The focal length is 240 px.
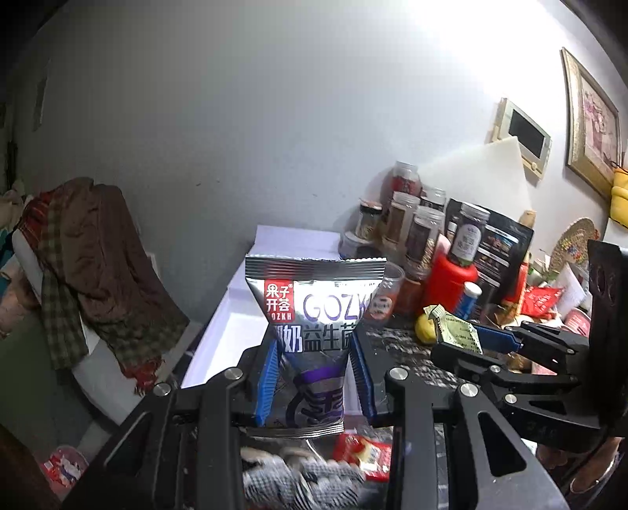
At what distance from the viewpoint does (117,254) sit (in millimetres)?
589

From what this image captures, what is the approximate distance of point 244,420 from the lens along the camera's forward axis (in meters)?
0.064

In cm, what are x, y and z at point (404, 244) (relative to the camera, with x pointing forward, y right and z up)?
(48.0, 19.1, 4.3)

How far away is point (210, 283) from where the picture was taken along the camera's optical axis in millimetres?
783

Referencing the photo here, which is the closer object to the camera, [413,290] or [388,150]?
[413,290]

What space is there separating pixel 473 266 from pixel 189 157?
2.593 ft

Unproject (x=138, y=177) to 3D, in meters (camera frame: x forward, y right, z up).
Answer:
(0.635, -0.606, 0.307)

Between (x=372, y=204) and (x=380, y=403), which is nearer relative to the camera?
(x=380, y=403)

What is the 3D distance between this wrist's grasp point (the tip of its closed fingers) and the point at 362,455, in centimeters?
22.8

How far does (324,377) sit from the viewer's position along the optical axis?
103 millimetres

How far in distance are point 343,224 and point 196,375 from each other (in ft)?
1.657

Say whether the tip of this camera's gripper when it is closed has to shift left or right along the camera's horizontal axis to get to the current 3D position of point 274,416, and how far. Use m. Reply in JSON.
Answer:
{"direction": "left", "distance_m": 0.020}

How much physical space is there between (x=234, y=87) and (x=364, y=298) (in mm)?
668

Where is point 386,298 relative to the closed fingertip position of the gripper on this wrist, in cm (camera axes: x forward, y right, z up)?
(31.0, 14.1, -2.8)

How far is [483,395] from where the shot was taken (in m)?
0.058

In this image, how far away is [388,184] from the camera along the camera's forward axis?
1.868ft

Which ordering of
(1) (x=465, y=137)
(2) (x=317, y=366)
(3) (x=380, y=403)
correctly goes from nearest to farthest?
1. (3) (x=380, y=403)
2. (2) (x=317, y=366)
3. (1) (x=465, y=137)

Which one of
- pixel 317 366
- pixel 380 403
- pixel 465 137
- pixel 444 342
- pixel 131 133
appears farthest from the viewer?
pixel 131 133

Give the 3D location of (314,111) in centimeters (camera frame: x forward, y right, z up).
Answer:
(51.1, 0.4, 38.2)

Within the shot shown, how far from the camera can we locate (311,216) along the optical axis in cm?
63.6

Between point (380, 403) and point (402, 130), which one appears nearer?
point (380, 403)

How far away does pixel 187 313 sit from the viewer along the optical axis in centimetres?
86.9

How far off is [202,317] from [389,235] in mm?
754

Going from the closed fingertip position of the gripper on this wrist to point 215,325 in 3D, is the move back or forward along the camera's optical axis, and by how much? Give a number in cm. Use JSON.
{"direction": "forward", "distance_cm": 22.3}

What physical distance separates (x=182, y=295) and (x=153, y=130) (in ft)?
2.024

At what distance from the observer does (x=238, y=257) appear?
0.723 meters

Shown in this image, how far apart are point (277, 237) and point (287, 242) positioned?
1.21 inches
